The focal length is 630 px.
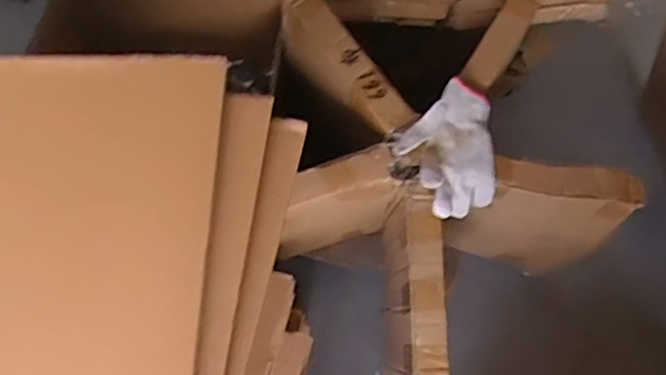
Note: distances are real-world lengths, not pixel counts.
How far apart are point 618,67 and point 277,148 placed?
0.97 metres

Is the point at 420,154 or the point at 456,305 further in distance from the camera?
the point at 456,305

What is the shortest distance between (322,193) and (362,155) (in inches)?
3.19

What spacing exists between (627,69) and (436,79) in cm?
41.4

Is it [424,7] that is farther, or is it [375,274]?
[375,274]

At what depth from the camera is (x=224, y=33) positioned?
4.044 feet

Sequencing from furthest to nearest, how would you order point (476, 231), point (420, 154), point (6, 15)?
1. point (6, 15)
2. point (476, 231)
3. point (420, 154)

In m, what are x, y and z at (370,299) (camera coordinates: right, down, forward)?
(0.079, 0.234, 1.309)

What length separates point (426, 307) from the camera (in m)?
0.89

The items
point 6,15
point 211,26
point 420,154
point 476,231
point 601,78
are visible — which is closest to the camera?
point 420,154

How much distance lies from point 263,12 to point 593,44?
0.71m

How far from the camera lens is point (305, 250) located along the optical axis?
4.217 feet

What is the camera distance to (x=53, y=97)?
70.1 centimetres

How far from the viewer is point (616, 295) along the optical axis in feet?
4.38

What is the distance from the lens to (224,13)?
118.7 cm

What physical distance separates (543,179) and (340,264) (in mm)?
503

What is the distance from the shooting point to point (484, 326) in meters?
1.34

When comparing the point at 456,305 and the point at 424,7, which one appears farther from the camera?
the point at 456,305

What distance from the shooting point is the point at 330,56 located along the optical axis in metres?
0.96

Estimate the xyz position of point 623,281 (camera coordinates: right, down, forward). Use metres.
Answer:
(0.613, 0.198, 1.329)

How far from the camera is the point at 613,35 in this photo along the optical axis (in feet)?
4.17

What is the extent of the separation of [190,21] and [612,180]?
0.81 metres

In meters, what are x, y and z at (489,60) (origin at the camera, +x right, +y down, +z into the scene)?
(0.271, -0.220, 1.088)
